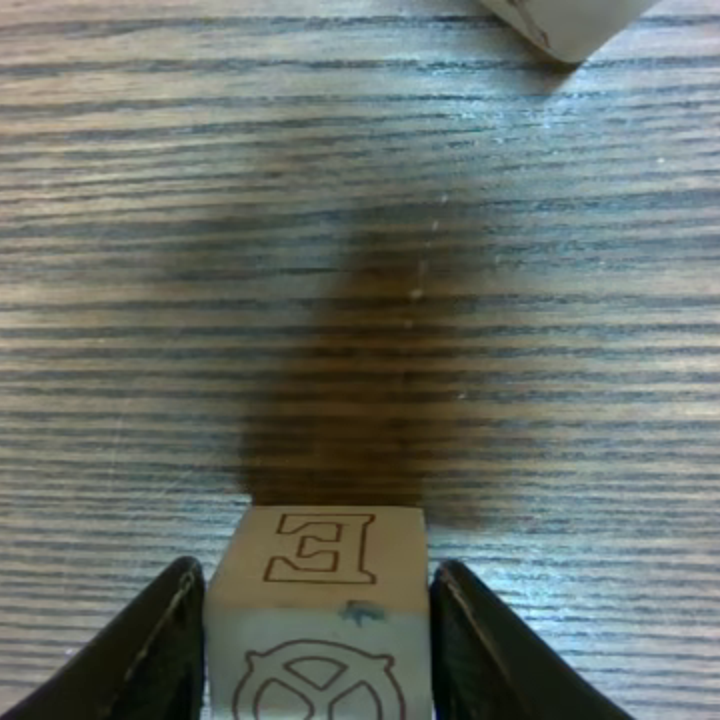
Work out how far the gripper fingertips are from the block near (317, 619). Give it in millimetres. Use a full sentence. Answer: The distance from the fingertips to the block near (317, 619) is 12 millimetres.
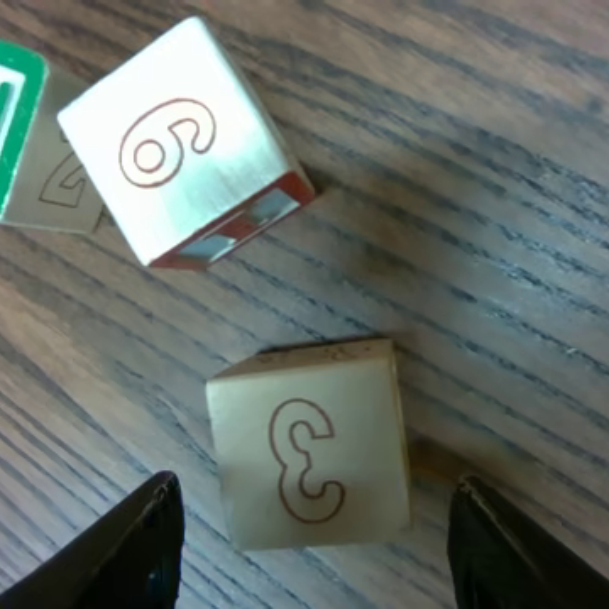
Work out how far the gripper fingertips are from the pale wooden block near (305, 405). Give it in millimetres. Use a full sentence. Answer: The distance from the fingertips to the pale wooden block near (305, 405) is 21 millimetres.
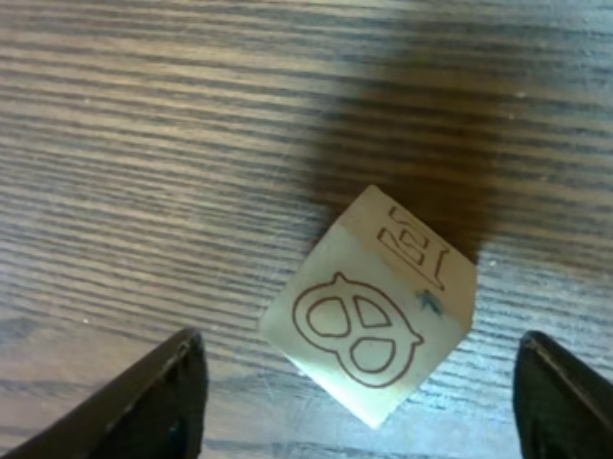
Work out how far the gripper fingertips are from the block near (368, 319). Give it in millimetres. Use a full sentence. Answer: The distance from the fingertips to the block near (368, 319) is 8 millimetres.
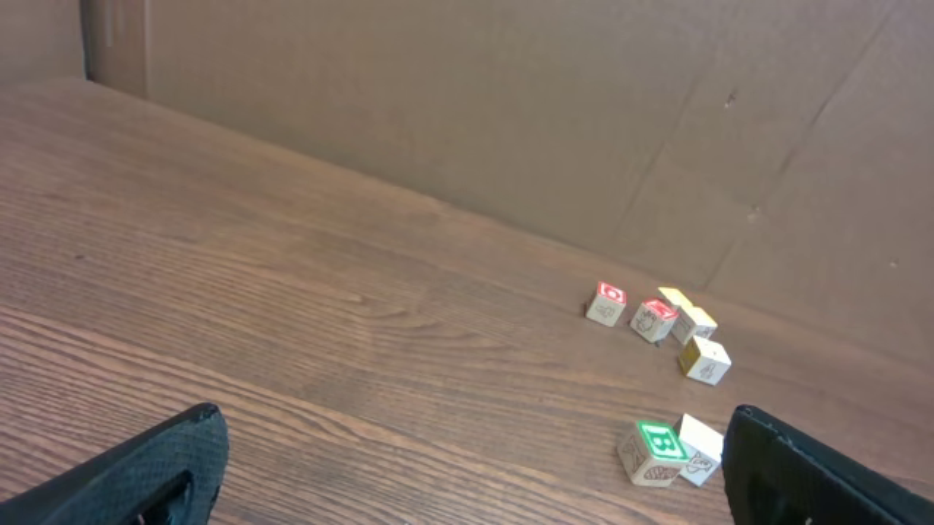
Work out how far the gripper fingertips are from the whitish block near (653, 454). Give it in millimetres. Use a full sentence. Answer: The distance from the fingertips to the whitish block near (653, 454) is 259 millimetres.
